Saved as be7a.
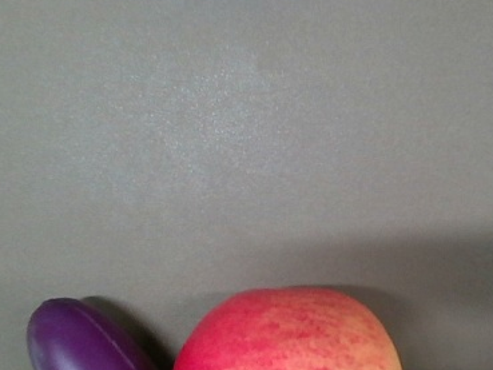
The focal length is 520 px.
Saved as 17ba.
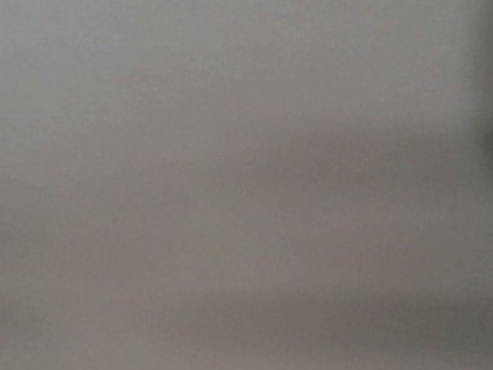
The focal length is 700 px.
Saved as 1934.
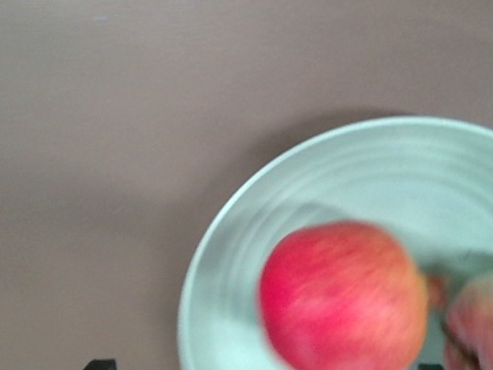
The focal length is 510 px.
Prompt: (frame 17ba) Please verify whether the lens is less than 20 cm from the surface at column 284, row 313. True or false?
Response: false

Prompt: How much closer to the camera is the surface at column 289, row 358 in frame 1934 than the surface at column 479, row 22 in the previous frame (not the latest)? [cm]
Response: 13.0 cm

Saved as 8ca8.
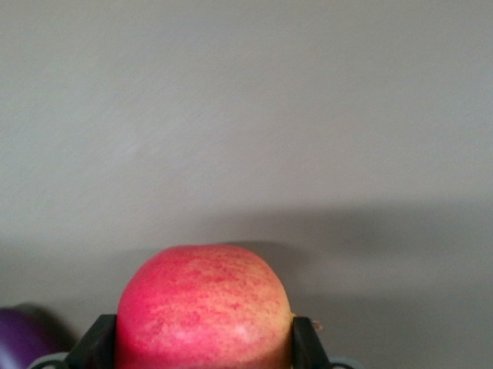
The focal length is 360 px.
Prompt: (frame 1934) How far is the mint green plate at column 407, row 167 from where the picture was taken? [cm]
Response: 24.8 cm

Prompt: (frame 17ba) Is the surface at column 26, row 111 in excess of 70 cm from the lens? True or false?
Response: false

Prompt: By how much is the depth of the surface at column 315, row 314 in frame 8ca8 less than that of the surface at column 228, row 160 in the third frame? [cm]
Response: 6.0 cm

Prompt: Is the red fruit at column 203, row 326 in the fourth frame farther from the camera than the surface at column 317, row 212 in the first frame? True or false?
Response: false

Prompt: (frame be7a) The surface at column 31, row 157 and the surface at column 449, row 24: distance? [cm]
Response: 17.2 cm

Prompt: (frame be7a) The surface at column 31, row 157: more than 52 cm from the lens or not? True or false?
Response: false

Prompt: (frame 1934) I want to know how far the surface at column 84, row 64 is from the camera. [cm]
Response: 26.5 cm

